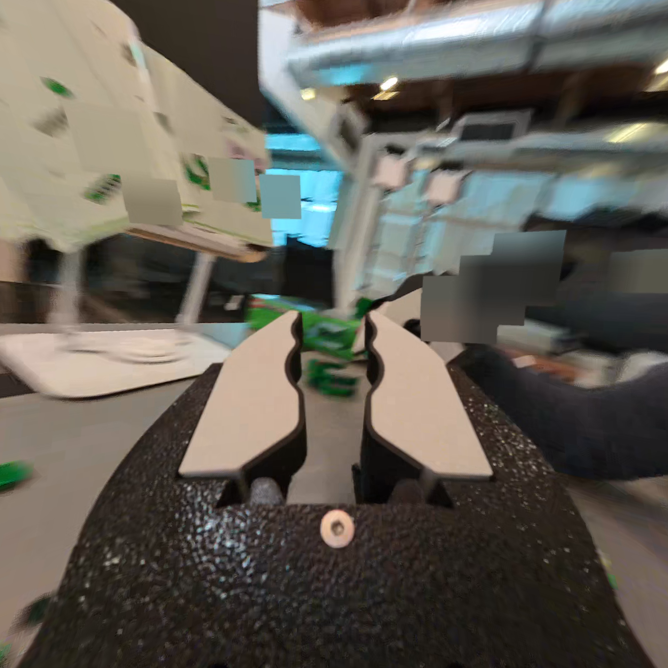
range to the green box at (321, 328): 59.0 centimetres
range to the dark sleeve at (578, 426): 30.6 centimetres
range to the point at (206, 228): 34.8 centimetres
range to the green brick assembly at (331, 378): 38.8 centimetres
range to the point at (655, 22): 160.6 centimetres
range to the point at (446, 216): 420.0 centimetres
